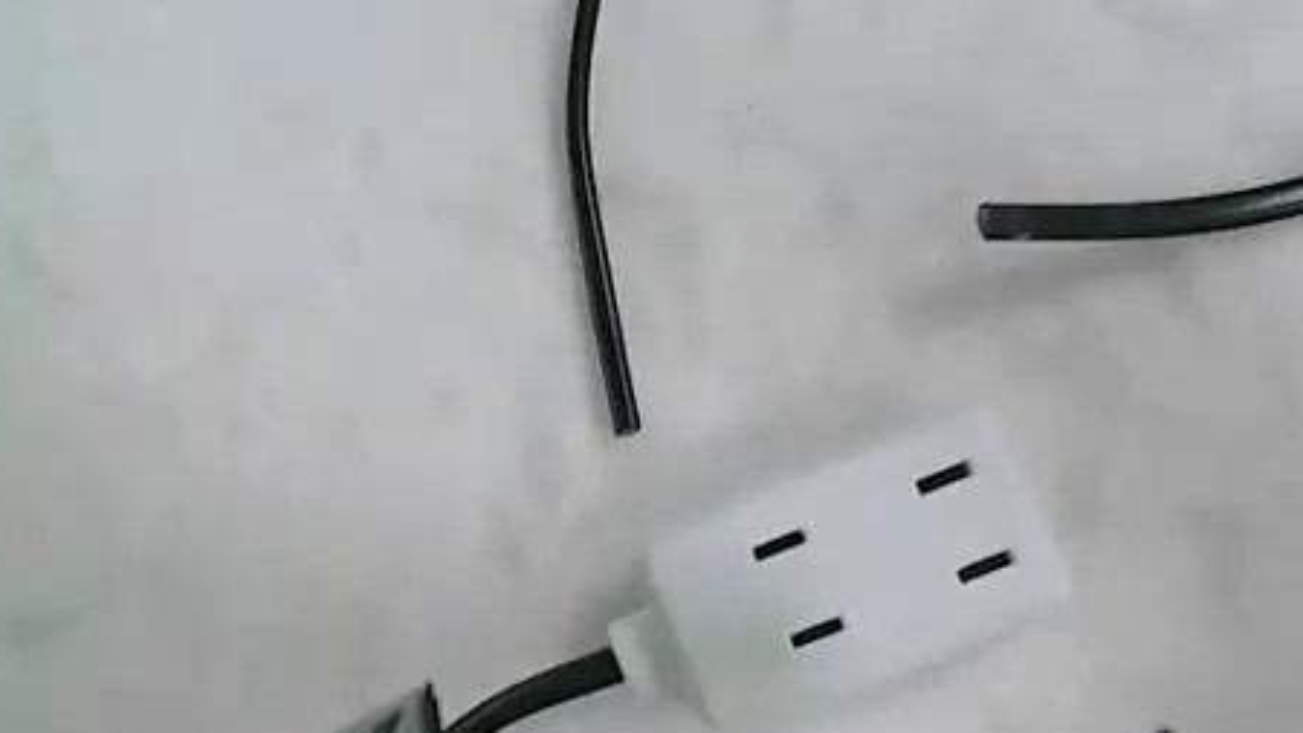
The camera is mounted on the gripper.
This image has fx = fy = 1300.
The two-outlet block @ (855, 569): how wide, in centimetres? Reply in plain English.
A grasp on the two-outlet block @ (855, 569) requires a jaw opening of about 2.8 centimetres.
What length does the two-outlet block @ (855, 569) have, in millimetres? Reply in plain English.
A ruler laid along the two-outlet block @ (855, 569) would read about 56 millimetres.
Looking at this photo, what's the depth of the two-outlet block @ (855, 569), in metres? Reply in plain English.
The two-outlet block @ (855, 569) sits 0.162 metres from the camera.
